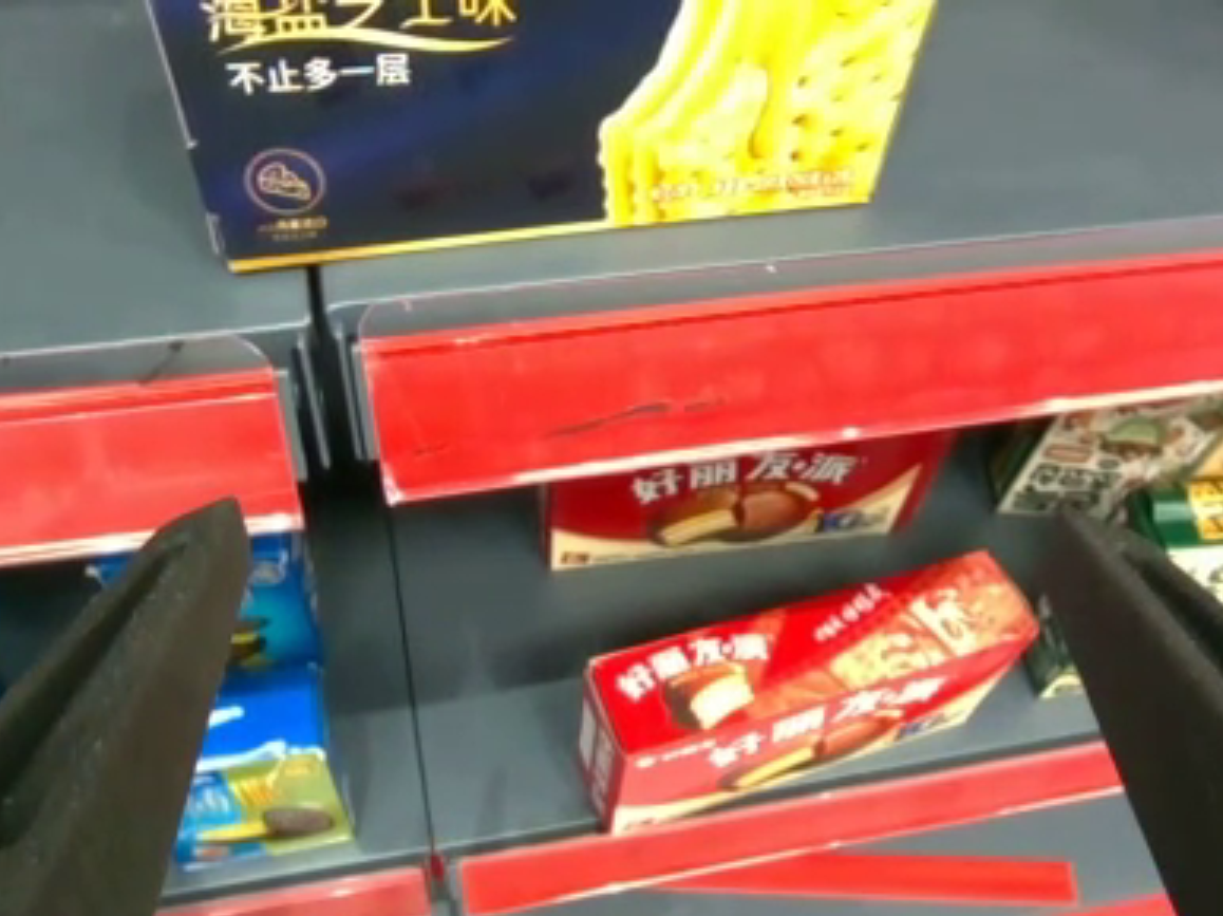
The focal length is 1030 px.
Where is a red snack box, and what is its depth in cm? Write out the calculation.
Position in the image: (803, 686)
Endpoints: (581, 753), (1033, 626)
Apparent size = √((1033 - 581)² + (753 - 626)²) = 470 px
Real size ≈ 24.7 cm
Depth = focal length · real size / apparent size = 1030 · 24.7 / 470 = 54.1 cm
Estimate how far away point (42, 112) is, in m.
0.293
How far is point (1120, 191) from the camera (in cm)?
26.5
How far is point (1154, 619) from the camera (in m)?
0.100
